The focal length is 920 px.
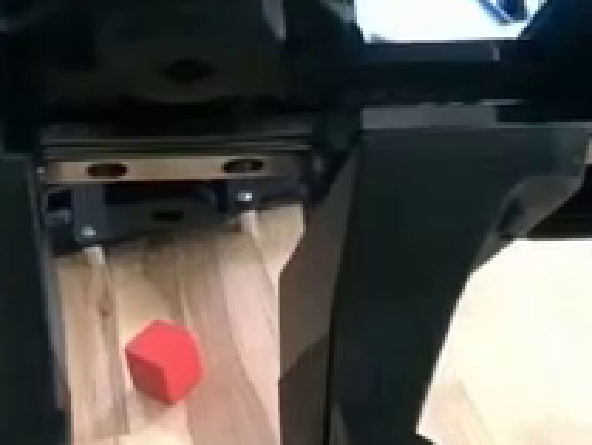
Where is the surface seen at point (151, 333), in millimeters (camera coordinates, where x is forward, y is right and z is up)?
(518, -82, -63)

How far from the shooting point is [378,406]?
5.35 inches

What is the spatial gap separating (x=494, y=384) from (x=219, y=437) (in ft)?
0.477

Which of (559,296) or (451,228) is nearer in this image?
(451,228)

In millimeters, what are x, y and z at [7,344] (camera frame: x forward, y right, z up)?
(123, -40, -17)

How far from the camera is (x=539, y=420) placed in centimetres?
48.2

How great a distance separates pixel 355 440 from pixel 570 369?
433mm

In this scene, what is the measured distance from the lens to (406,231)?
0.133m

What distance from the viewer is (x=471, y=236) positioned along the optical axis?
136 millimetres

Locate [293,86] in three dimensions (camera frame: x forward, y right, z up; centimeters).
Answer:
(13.9, -0.1, 2.0)

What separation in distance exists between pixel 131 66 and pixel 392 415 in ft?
0.202

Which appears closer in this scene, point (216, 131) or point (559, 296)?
point (216, 131)

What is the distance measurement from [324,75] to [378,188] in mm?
22

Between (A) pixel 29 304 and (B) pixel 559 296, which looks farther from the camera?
(B) pixel 559 296

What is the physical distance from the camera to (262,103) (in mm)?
139

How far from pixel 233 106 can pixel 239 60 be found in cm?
1.1

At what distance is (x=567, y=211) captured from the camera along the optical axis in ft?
0.575

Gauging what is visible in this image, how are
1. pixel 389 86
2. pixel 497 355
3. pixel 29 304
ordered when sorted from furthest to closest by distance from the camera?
pixel 497 355 → pixel 389 86 → pixel 29 304

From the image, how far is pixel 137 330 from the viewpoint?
1.848 ft

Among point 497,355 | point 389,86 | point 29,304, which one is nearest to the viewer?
point 29,304

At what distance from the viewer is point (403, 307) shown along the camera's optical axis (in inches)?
5.31

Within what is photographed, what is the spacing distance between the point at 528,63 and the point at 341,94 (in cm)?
3.1

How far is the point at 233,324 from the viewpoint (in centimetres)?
56.1
